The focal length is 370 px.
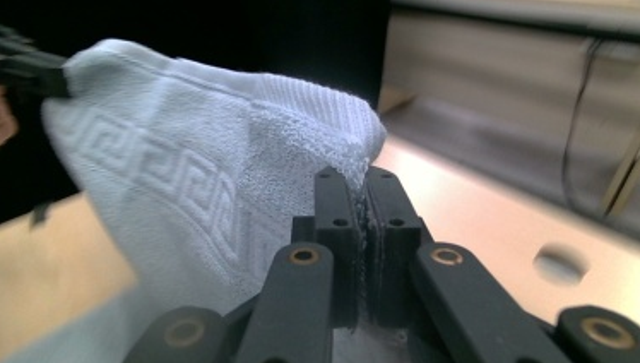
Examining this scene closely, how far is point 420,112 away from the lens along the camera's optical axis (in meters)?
2.039

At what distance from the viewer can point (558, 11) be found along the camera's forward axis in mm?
1119

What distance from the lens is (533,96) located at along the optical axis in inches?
55.01

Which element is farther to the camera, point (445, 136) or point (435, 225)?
point (445, 136)

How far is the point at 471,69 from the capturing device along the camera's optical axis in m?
1.519

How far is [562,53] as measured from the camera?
4.125 feet

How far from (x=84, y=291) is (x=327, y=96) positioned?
1.383ft

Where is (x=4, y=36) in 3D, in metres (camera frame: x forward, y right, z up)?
(0.293, -0.253, 0.116)

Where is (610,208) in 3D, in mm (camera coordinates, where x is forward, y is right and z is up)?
(1410, 1106, -100)

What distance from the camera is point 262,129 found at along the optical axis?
16.4cm

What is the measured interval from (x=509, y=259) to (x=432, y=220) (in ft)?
0.335

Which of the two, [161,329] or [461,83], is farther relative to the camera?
[461,83]

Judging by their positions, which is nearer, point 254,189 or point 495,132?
point 254,189

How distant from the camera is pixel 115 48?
237 millimetres

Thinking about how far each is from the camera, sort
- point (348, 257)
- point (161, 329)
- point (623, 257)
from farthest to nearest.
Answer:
point (623, 257)
point (348, 257)
point (161, 329)

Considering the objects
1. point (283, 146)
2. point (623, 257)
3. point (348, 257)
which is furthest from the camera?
point (623, 257)

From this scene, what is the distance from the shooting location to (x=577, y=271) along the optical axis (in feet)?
1.361

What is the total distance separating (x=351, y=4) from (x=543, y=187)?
1.066 metres

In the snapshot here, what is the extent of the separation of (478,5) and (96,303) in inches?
56.21

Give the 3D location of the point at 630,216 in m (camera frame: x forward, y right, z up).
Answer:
(1.395, 1.171, -0.132)

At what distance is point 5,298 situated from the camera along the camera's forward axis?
428 mm

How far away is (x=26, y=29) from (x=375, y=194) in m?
0.982

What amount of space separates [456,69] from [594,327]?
1.682 m
